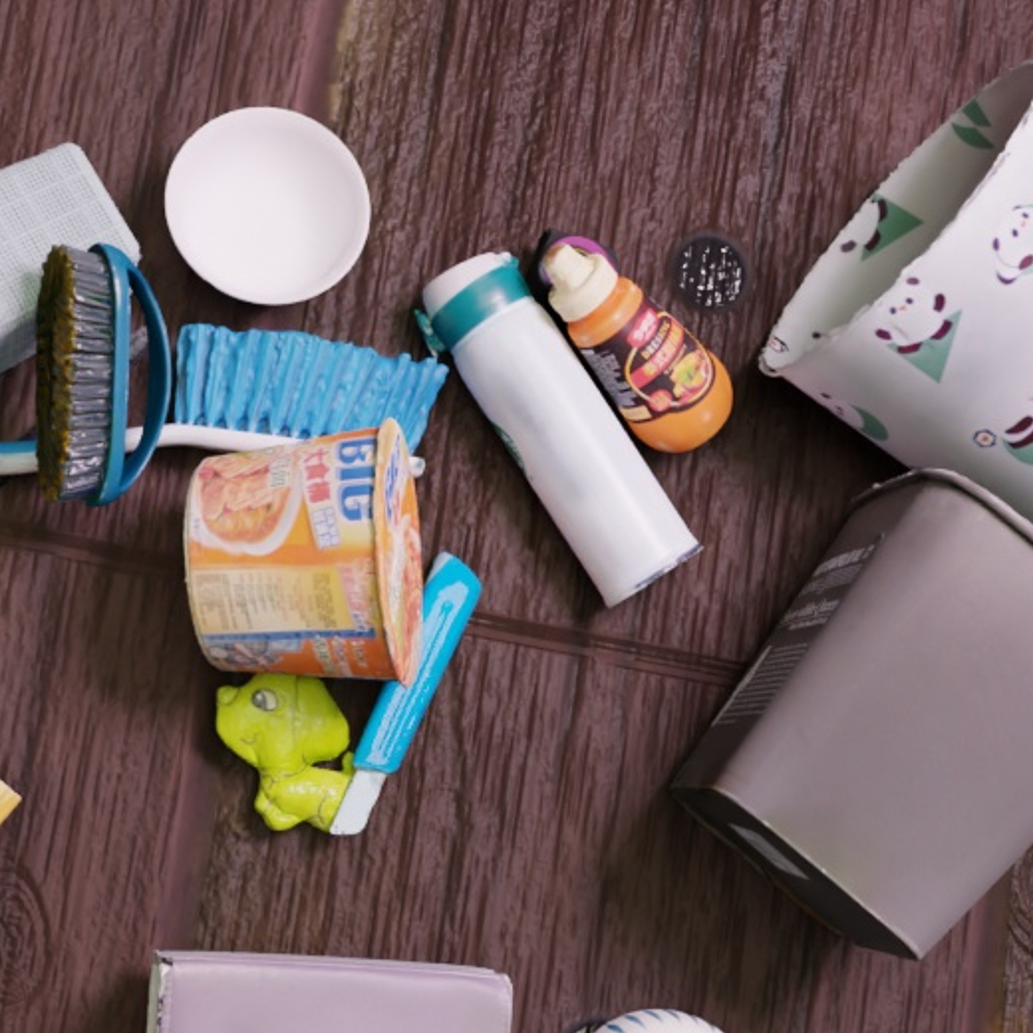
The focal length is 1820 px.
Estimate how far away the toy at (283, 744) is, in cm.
106.7
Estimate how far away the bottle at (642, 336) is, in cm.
109.0
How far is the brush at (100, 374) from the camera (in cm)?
100.4
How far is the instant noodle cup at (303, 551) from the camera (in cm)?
102.2
